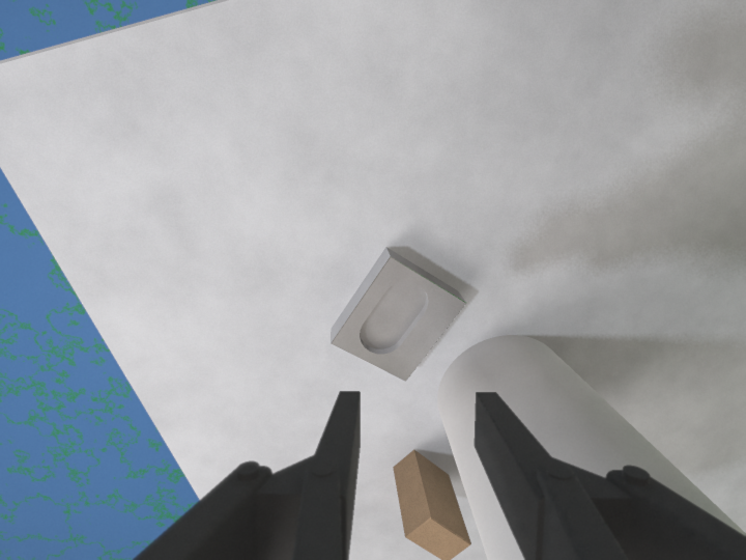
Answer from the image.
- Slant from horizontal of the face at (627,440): 88 degrees
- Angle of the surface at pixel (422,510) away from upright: 0 degrees
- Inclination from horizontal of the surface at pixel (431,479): 90 degrees
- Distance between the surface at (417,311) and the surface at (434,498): 152 mm
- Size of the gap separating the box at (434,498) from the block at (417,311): 87 mm
